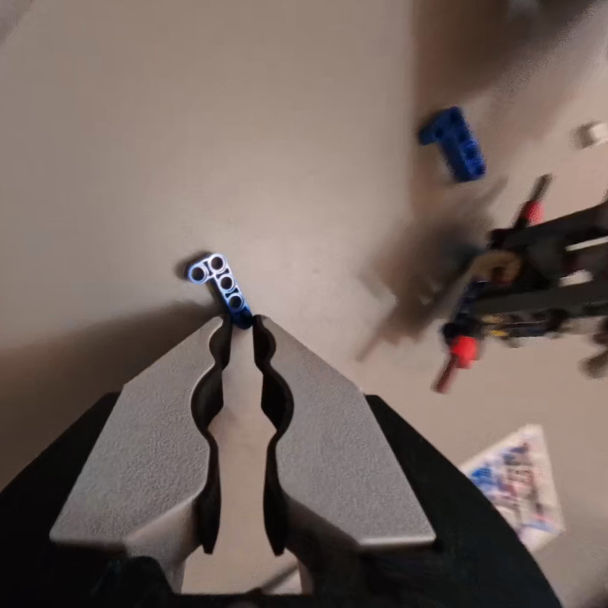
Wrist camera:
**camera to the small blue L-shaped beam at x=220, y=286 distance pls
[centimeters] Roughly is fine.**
Maybe 15 centimeters.

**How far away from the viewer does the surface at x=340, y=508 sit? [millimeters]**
Around 66 millimeters.

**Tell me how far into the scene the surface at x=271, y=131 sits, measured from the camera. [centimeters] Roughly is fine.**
Approximately 15 centimeters.

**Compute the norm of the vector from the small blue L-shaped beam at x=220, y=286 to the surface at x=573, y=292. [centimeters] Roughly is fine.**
It's about 11 centimeters.

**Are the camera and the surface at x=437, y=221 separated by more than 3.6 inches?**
Yes.

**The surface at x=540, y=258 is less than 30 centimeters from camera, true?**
Yes.

